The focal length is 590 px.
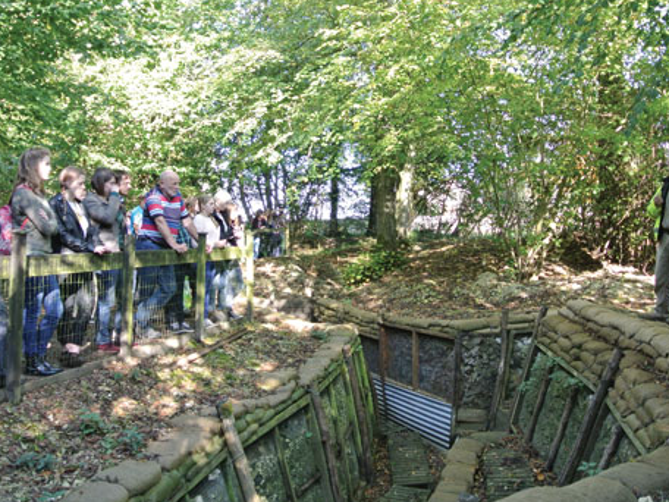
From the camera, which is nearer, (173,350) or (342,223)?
(173,350)

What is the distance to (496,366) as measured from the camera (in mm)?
9500

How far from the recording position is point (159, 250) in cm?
587

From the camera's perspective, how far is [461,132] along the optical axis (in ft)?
35.6

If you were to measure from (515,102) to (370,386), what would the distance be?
526 cm

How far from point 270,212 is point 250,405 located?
46.7ft

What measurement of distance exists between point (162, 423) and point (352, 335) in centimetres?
510

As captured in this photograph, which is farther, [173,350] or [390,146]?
[390,146]

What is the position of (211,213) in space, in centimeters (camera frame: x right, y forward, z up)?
(-167, 802, 51)

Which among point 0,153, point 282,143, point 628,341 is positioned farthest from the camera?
point 282,143

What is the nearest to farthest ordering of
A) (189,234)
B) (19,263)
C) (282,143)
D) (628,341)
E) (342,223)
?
(19,263)
(628,341)
(189,234)
(282,143)
(342,223)

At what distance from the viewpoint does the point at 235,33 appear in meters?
15.6

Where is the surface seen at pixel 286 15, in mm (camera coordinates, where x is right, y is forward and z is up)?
(-1224, 15222, 5985)

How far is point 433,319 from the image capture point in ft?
32.9

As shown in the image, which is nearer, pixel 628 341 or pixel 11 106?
pixel 628 341

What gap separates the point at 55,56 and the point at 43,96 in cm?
58

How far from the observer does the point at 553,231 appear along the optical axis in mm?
11403

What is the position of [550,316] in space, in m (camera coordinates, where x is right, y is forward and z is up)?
(2.98, 8.33, -0.90)

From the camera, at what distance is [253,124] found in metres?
13.4

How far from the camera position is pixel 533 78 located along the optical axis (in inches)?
389

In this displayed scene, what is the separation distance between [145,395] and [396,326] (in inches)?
248

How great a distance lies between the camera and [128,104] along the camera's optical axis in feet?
40.2

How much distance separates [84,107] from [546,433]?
8936mm
